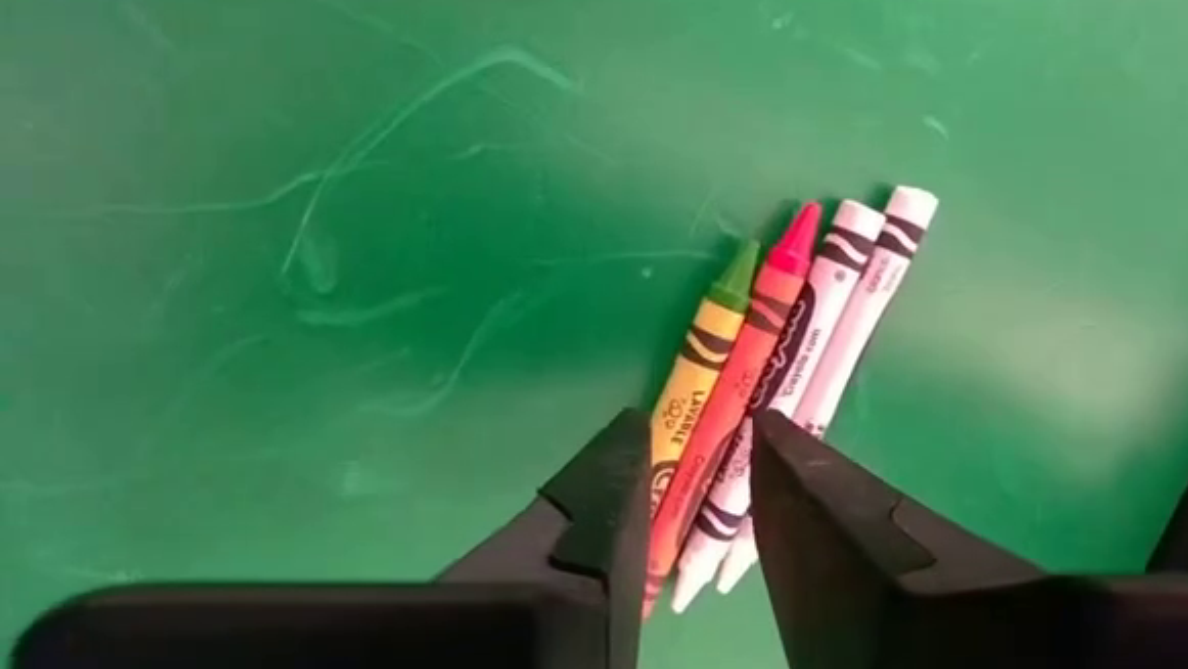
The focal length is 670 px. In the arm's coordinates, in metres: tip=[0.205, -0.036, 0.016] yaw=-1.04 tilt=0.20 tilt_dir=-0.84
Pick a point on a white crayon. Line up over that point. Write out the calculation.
White crayon: at (910, 207)
Where the gripper would land: (684, 397)
Offset right in the picture ≈ 0.047 m
Offset up in the picture ≈ 0.034 m
Picture right, in the arm's axes = (cos(yaw), sin(yaw)) = (cos(-1.04), sin(-1.04)) = (0.506, -0.862)
Picture up, in the arm's axes = (-sin(yaw), cos(yaw)) = (0.862, 0.506)
Move = offset right · picture right + offset up · picture up = 0.047 · (0.506, -0.862) + 0.034 · (0.862, 0.506) = (0.053, -0.023) m
Goal = tip + move = (0.205, -0.036) + (0.053, -0.023) = (0.258, -0.059) m
Length of the move = √(0.053² + (-0.023)²) = 0.058 m
Already lined up (within 0.02 m)? 0.058 ≥ 0.02, so no
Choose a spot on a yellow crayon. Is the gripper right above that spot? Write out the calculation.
Yellow crayon: at (710, 336)
Where the gripper would land: (684, 397)
Offset right in the picture ≈ 0.004 m
Offset up in the picture ≈ 0.011 m
Picture right, in the arm's axes = (cos(yaw), sin(yaw)) = (cos(-1.04), sin(-1.04)) = (0.506, -0.862)
Picture up, in the arm's axes = (-sin(yaw), cos(yaw)) = (0.862, 0.506)
Move = offset right · picture right + offset up · picture up = 0.004 · (0.506, -0.862) + 0.011 · (0.862, 0.506) = (0.012, 0.002) m
Goal = tip + move = (0.205, -0.036) + (0.012, 0.002) = (0.217, -0.034) m
Length of the move = √(0.012² + 0.002²) = 0.012 m
Lined up (within 0.02 m)? 0.012 < 0.02, so yes
